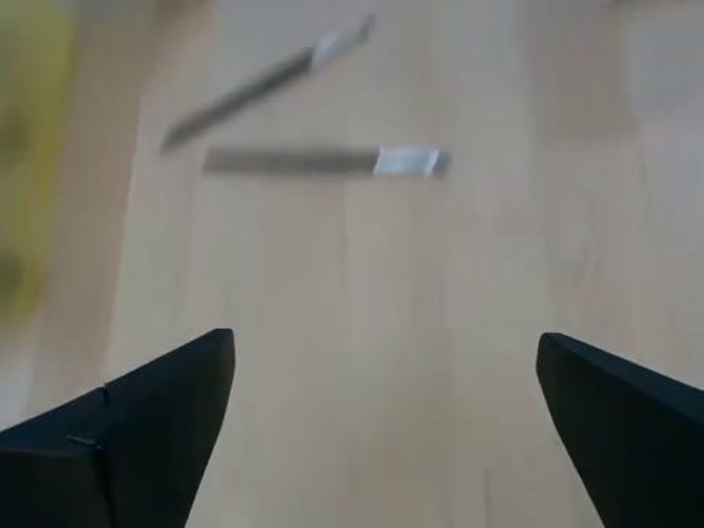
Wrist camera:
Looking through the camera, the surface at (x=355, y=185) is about 25 cm away.
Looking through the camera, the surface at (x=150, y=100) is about 31 cm away.
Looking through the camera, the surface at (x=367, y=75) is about 27 cm away.
